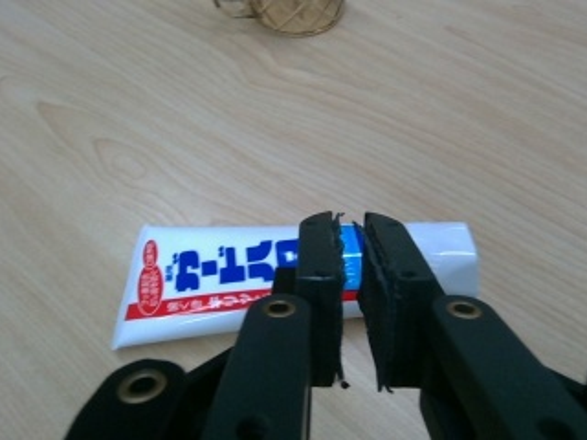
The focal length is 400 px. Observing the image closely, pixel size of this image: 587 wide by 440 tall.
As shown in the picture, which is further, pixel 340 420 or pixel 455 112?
pixel 455 112

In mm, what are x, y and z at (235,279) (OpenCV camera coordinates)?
(-24, 25, 170)

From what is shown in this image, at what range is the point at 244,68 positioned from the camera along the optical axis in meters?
0.273

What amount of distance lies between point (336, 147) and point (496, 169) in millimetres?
91

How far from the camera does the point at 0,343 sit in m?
0.185

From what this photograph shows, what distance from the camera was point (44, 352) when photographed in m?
0.182

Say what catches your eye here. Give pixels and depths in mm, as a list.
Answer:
- tube (230,283): 170 mm

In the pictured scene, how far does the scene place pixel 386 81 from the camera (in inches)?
10.22

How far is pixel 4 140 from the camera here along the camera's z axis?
0.251 meters

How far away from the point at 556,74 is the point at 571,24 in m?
0.060

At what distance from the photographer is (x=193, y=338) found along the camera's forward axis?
18.1 cm

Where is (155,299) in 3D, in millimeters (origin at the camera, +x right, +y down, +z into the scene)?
(-59, 34, 174)

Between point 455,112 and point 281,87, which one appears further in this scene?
point 281,87

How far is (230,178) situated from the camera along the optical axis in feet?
0.741

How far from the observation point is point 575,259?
18.8 cm

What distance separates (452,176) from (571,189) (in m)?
0.064

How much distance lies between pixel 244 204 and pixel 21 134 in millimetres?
152
